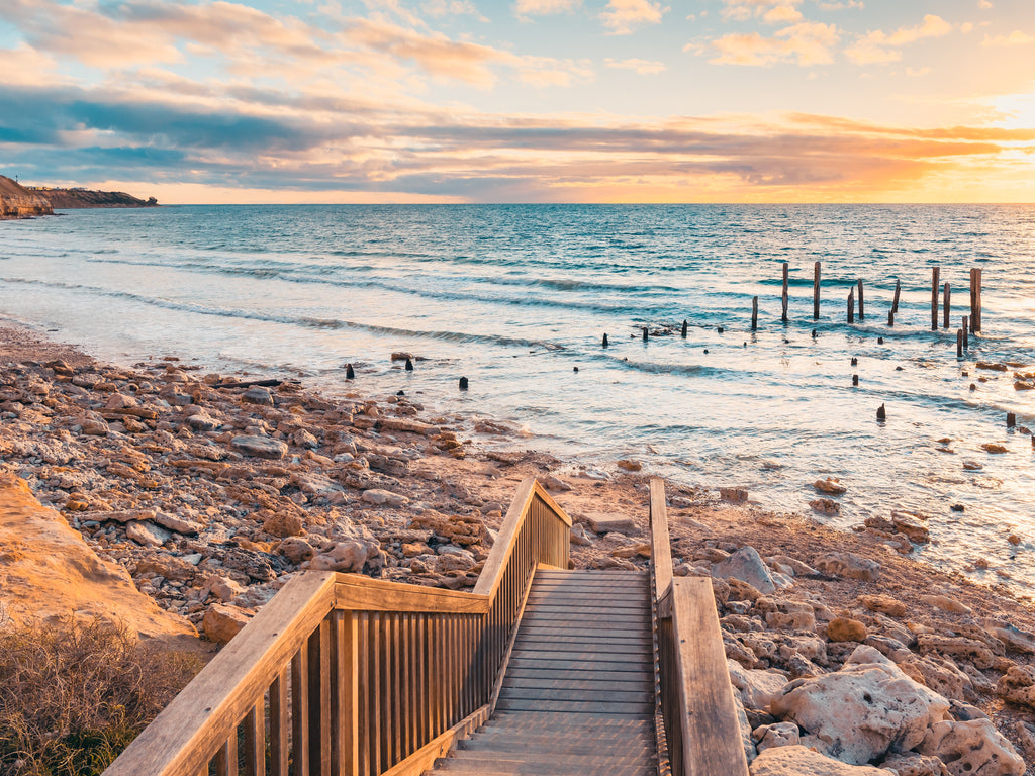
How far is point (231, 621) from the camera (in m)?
5.043
